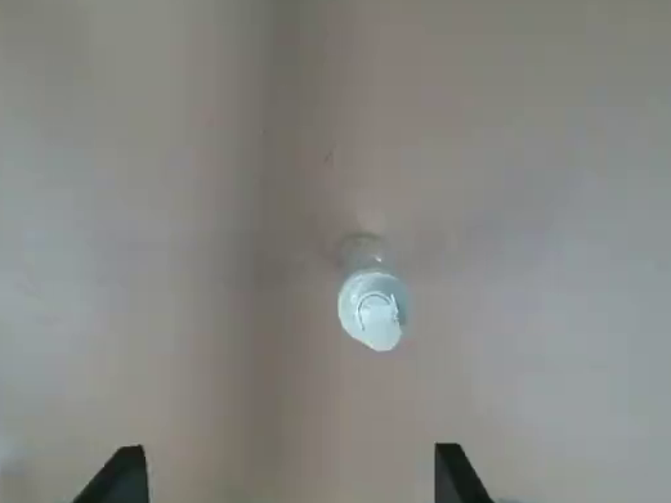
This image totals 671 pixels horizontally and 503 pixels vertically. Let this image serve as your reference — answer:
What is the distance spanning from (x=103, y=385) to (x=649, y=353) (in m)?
0.71

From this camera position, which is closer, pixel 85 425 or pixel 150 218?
pixel 150 218

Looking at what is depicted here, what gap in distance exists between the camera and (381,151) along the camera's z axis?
0.59 meters

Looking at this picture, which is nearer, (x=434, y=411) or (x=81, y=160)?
(x=81, y=160)

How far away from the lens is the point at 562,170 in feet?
1.94

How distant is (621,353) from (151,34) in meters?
0.69

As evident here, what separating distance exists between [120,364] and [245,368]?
0.552ft

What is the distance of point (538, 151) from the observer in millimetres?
589

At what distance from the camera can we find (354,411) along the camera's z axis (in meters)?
0.65

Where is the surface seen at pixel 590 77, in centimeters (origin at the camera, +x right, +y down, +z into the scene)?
(28.6, -19.5, 57.4)

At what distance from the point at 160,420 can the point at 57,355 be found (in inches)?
6.38

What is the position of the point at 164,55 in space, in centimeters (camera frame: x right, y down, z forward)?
(-20.0, -22.8, 58.3)

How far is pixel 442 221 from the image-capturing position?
60.5 centimetres

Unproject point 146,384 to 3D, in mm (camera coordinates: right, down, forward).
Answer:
(-253, 178, 651)

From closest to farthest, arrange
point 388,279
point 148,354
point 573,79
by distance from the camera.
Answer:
point 388,279 → point 573,79 → point 148,354

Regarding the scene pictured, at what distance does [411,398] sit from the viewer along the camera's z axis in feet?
2.11

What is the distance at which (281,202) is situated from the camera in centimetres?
60.7

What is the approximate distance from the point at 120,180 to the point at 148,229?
0.07 m

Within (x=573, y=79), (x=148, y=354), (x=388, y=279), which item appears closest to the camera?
(x=388, y=279)

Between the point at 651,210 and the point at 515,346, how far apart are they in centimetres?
22.4

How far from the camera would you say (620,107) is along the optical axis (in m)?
0.58

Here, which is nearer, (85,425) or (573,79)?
(573,79)

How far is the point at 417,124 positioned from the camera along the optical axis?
1.928ft
